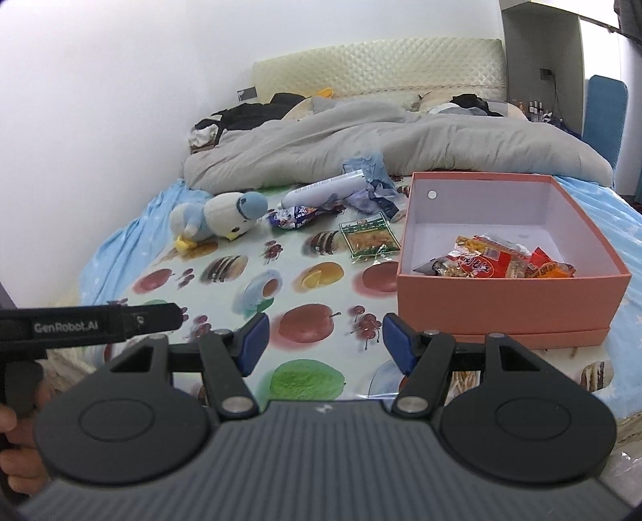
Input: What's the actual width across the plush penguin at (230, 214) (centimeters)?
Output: 9.7 cm
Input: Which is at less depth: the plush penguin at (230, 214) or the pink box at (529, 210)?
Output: the pink box
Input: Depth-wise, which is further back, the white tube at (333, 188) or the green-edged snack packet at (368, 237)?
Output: the white tube
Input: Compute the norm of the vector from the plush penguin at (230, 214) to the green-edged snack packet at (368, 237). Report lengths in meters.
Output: 0.312 m
